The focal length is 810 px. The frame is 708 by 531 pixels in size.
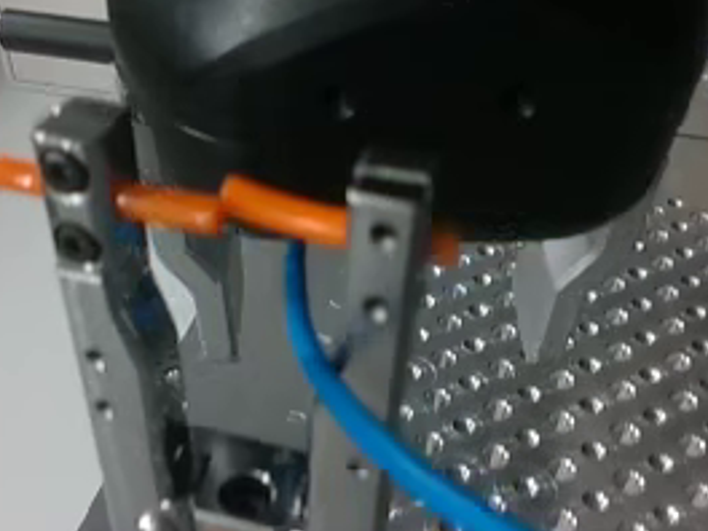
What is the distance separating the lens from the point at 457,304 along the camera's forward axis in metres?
0.312

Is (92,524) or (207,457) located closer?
(207,457)

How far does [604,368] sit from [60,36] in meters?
0.460

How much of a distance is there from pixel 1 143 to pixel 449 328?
5.457ft

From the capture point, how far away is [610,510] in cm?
23.9

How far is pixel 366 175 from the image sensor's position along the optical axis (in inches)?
2.40

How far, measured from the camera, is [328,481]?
0.263ft

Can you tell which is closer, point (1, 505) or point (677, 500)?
point (677, 500)

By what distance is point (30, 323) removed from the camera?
1344 millimetres

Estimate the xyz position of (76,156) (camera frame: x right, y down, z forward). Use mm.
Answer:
(-21, -8, 61)

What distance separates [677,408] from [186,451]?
0.226 meters

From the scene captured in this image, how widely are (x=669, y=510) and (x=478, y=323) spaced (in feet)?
0.304

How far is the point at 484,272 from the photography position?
33.0cm

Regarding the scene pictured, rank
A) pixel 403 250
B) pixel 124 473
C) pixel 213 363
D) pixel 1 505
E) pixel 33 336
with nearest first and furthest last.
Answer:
pixel 403 250
pixel 124 473
pixel 213 363
pixel 1 505
pixel 33 336

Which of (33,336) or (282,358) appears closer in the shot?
(282,358)

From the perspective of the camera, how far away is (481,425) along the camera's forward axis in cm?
26.3

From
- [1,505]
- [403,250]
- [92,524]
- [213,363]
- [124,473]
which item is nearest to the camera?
[403,250]

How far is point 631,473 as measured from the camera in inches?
9.91

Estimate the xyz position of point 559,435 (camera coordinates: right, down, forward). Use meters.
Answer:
(0.065, 0.054, 0.261)

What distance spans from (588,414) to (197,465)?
0.671 feet

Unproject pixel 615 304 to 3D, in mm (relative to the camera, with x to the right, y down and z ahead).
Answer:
(100, 15, 317)

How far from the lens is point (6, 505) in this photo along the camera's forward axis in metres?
1.095
